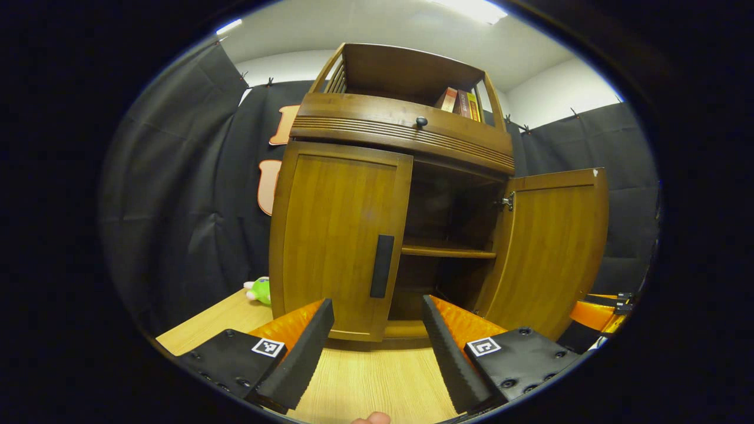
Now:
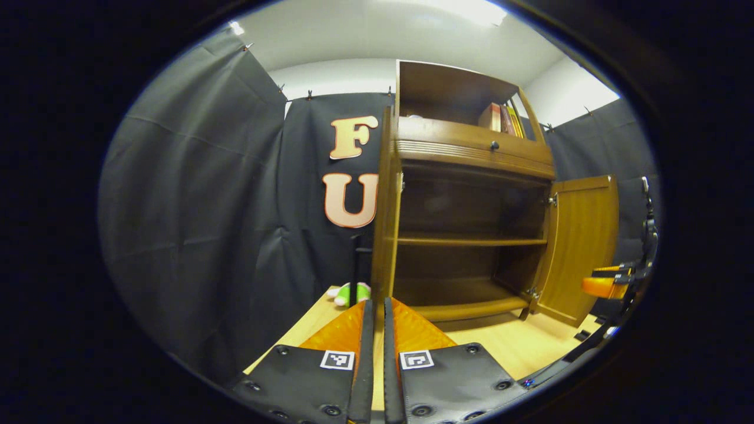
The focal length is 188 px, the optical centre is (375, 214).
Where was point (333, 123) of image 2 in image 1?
[281, 110]
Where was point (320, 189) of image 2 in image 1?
[256, 176]
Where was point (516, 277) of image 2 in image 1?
[457, 295]
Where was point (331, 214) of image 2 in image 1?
[262, 202]
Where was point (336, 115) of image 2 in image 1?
[287, 101]
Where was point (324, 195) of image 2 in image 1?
[258, 182]
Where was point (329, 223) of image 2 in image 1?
[260, 211]
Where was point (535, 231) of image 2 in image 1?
[483, 241]
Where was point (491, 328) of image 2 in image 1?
[418, 354]
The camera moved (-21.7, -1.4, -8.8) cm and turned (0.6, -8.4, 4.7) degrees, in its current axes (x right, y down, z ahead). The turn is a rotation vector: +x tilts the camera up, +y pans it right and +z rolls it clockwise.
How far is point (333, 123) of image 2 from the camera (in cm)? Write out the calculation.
In image 1: (281, 110)
Lens distortion: too large to triangulate
Depth by eye ≈ 102.1 cm
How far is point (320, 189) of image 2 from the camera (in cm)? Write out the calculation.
In image 1: (256, 176)
Lens distortion: too large to triangulate
Depth by eye ≈ 103.0 cm
